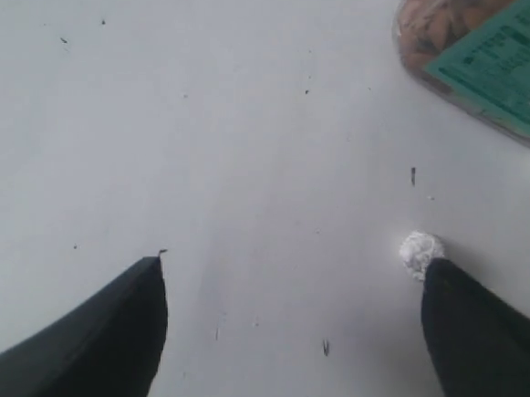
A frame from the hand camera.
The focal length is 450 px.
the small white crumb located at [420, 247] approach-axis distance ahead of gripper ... 2.0 in
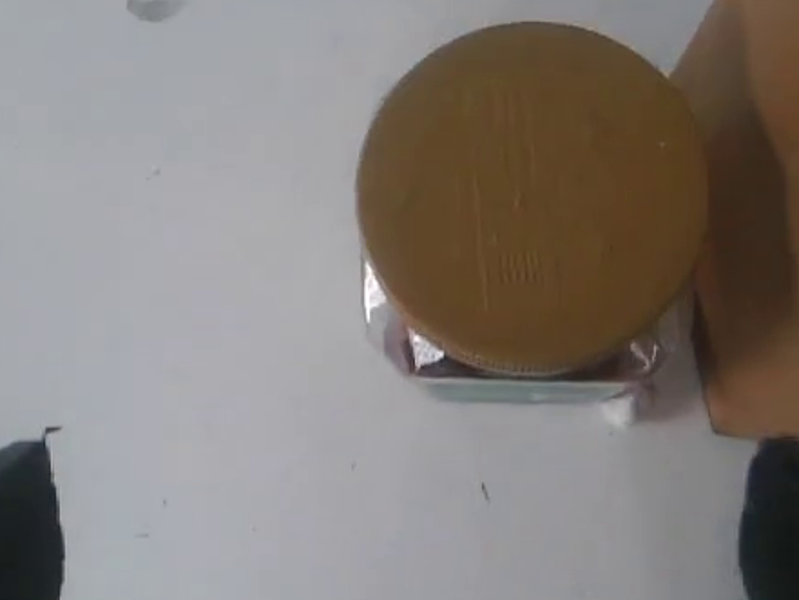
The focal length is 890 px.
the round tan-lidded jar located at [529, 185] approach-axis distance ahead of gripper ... 5.2 in
